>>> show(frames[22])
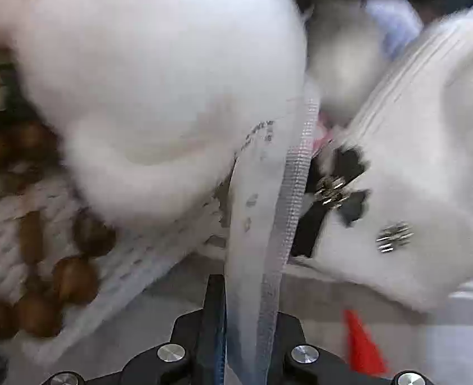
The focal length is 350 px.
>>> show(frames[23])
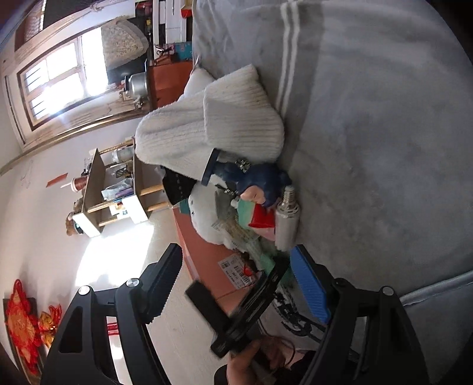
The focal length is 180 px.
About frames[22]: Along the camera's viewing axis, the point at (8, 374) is 12 centimetres out.
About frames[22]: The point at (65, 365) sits 14 centimetres from the camera.
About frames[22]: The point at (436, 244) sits 17 centimetres from the camera.
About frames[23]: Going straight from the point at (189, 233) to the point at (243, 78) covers 39 centimetres.
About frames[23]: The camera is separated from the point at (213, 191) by 33 centimetres.
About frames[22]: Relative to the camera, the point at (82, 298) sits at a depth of 14 centimetres.
